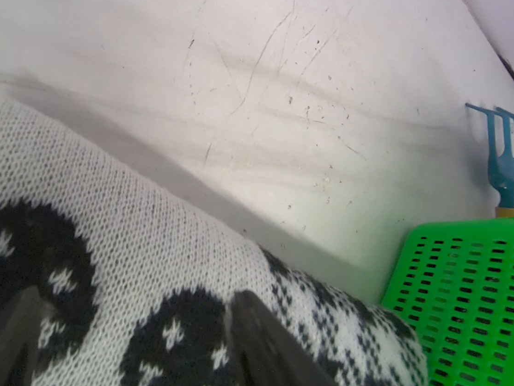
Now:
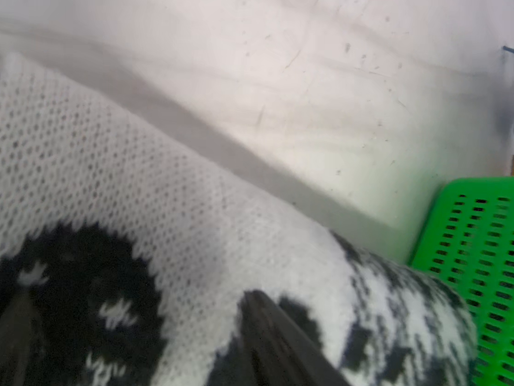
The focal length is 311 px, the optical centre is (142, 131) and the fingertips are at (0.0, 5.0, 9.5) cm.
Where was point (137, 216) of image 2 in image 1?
[80, 206]
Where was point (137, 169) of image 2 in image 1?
[82, 173]
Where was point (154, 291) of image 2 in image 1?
[89, 264]
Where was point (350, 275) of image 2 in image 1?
[271, 283]
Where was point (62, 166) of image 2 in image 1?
[24, 161]
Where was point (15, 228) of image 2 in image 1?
out of view
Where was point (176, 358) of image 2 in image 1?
[104, 323]
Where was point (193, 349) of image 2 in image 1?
[118, 317]
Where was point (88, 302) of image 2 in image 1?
[42, 270]
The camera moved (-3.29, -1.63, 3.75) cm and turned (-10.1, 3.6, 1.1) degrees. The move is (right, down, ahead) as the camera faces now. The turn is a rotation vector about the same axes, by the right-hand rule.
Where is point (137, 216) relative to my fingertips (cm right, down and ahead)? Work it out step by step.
Match in image 1: (80, 206)
Lens distortion: small
With the camera's turn undone = (80, 206) rotated by (10.1, -3.6, -1.1) degrees = (62, 152)
Shift in x = 62 − 137 = -75 px
Pixels from centre = 62 − 142 = -80 px
Depth = (focal length × move right − pixels from centre × move ahead) / shift = (311 × (-3.29) − (-80) × 3.75) / (-75) = (-1023.19 − (-300)) / (-75) = -723.19 / (-75) = 9.6 cm
Right of the camera = (x − centre x) × depth / focal length = (137 − 142) × 9.6 / 311 = -0.2 cm
Down from the camera = (y − centre y) × depth / focal length = (216 − 131) × 9.6 / 311 = 2.6 cm
Offset = (right, down, depth) − fingertips = (-0.2, 2.6, 9.6) − (0.0, 5.0, 9.5) = (-0.2, -2.4, 0.1) cm
Is that point where the fingertips would close? no
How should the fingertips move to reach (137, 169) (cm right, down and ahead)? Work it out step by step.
Match in image 1: (82, 173)
Lens distortion: small
With the camera's turn undone = (82, 173) rotated by (10.1, -3.6, -1.1) degrees = (62, 119)
Shift in x = 62 − 137 = -75 px
Pixels from centre = 62 − 142 = -80 px
Depth = (focal length × move right − pixels from centre × move ahead) / shift = (311 × (-3.29) − (-80) × 3.75) / (-75) = (-1023.19 − (-300)) / (-75) = -723.19 / (-75) = 9.6 cm
Right of the camera = (x − centre x) × depth / focal length = (137 − 142) × 9.6 / 311 = -0.2 cm
Down from the camera = (y − centre y) × depth / focal length = (169 − 131) × 9.6 / 311 = 1.2 cm
Offset = (right, down, depth) − fingertips = (-0.2, 1.2, 9.6) − (0.0, 5.0, 9.5) = (-0.2, -3.8, 0.1) cm
Is that point where the fingertips would close? no
